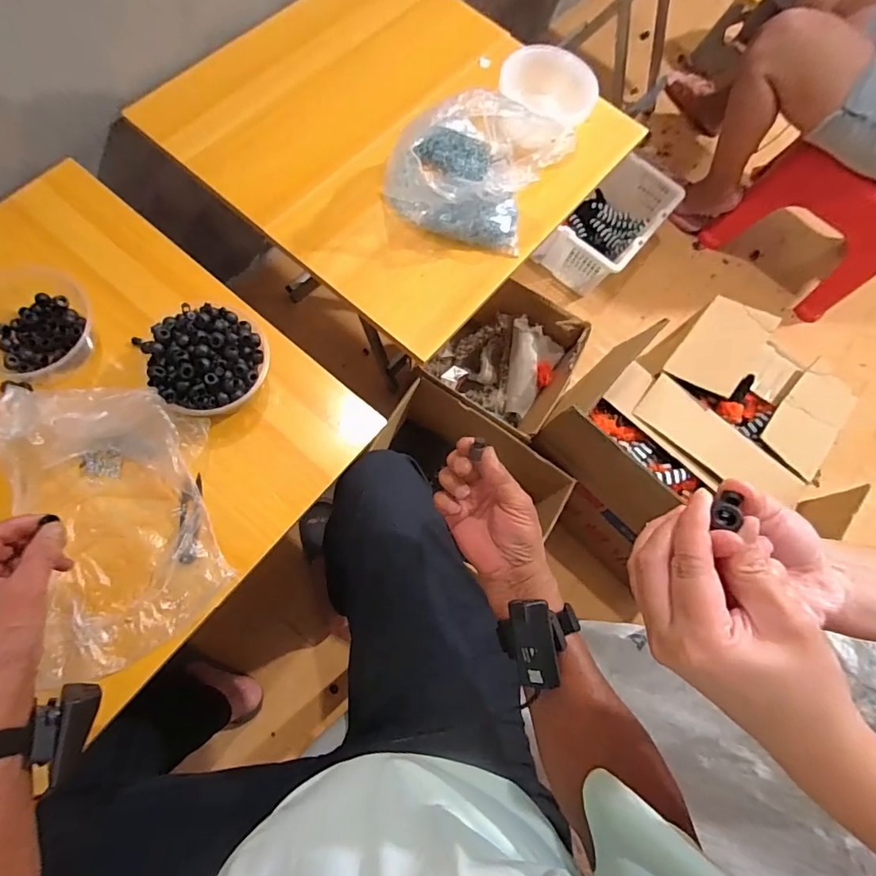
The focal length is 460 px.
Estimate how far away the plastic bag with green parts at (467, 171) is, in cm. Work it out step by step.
Endpoints: (501, 94), (427, 232)
Physical span ≈ 21.1 cm
Apparent span = sqrt((501 - 427)^2 + (232 - 94)^2) = 157 px
Depth = focal length * physical span / apparent span = 460 * 21.1 / 157 = 61.8 cm
